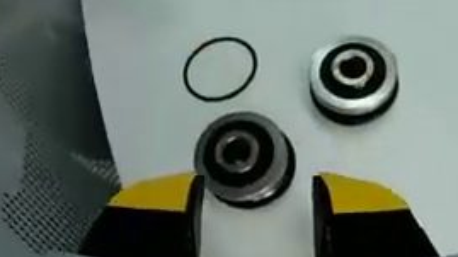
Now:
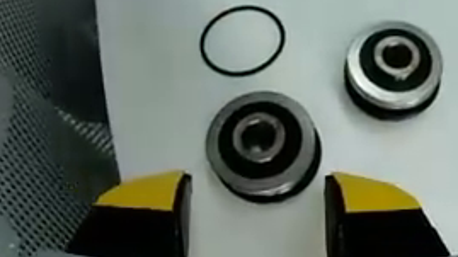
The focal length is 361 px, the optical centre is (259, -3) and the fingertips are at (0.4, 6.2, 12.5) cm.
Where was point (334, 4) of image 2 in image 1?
[299, 26]
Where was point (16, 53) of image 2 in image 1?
[22, 100]
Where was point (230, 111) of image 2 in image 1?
[212, 131]
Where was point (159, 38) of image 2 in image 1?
[147, 73]
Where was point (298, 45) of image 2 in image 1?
[269, 67]
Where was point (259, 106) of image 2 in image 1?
[236, 125]
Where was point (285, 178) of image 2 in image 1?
[263, 185]
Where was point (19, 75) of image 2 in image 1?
[28, 120]
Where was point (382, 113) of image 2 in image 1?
[345, 119]
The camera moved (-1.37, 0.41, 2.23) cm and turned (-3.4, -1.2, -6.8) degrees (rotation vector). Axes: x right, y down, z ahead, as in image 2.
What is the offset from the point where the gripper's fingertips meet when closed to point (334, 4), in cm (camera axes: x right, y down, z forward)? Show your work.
In image 1: (299, 26)
Lens distortion: small
Corrected for the turn = (299, 26) rotated by (3.4, 1.2, 6.8) degrees = (304, 10)
Parallax in x = 304 - 334 = -30 px
Pixels from centre = 304 - 259 = 45 px
Depth = (focal length * move right - pixels from centre * move ahead) / parallax = (361 * (-1.37) - 45 * 2.23) / (-30) = (-494.57 - 100.35) / (-30) = -594.92 / (-30) = 19.8 cm
Right of the camera = (x - centre x) * depth / focal length = (334 - 259) * 19.8 / 361 = 4.1 cm
Down from the camera = (y - centre y) * depth / focal length = (4 - (-3)) * 19.8 / 361 = 0.4 cm
From the fingertips = (right, down, depth) - fingertips = (4.1, 0.4, 19.8) - (0.4, 6.2, 12.5) = (3.7, -5.8, 7.3) cm
Is that point where the fingertips would close? no
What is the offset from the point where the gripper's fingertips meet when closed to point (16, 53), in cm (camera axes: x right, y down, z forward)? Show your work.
In image 1: (22, 100)
Lens distortion: too large to triangulate
Estimated depth ~ 16.7 cm
Right of the camera ~ -13.6 cm
Down from the camera ~ 3.1 cm
From the fingertips = (right, down, depth) - fingertips = (-13.6, 3.1, 16.7) - (0.4, 6.2, 12.5) = (-14.0, -3.1, 4.2) cm
Is that point where the fingertips would close? no
